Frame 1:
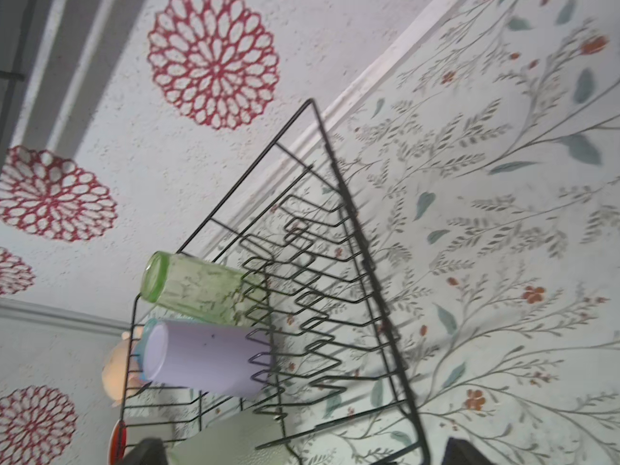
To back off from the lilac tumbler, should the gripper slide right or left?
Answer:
right
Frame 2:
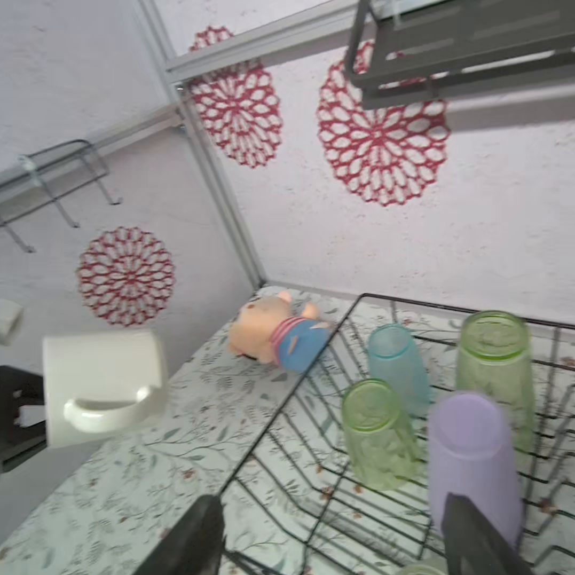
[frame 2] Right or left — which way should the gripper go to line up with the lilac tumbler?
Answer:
right
